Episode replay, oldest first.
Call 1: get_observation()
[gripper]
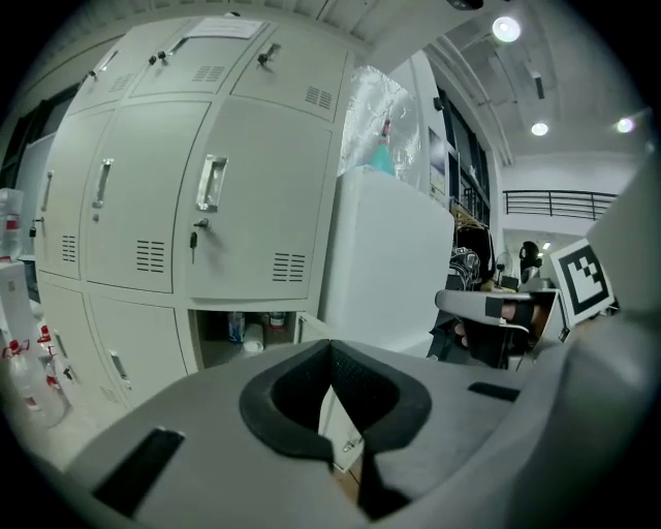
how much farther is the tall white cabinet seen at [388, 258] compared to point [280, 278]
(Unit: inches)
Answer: 2.2 in
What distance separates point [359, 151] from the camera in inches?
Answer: 16.9 in
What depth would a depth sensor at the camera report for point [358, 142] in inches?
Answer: 16.8 in
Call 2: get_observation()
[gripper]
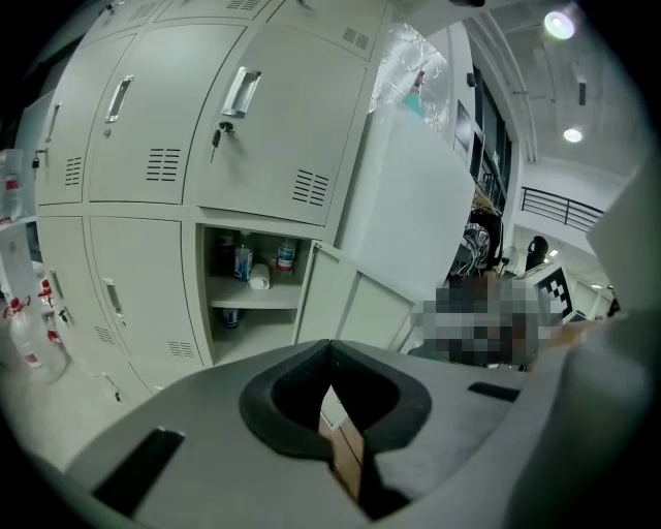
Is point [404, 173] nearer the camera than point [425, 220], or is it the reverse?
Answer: point [404, 173]
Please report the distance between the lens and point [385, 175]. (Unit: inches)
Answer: 11.4 in
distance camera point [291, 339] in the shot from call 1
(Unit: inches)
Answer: 21.5 in
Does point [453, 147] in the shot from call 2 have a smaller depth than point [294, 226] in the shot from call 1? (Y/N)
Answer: N
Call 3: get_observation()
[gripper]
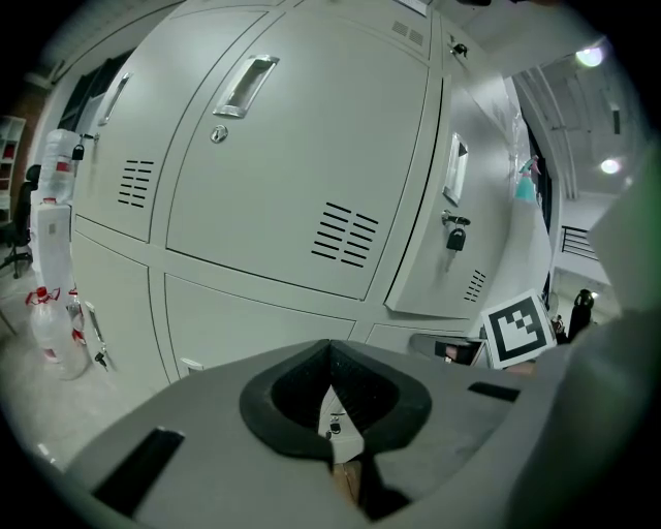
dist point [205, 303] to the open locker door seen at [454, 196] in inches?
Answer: 13.9 in
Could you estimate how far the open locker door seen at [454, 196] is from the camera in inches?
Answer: 6.7 in
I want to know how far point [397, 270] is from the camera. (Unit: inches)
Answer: 7.8 in
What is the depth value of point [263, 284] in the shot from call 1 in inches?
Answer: 12.0 in
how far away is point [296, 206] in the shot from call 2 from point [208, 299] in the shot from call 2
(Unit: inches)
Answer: 13.4 in
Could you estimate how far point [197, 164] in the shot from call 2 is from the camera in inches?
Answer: 7.8 in
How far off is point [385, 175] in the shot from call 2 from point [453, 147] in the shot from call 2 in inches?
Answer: 55.7 in
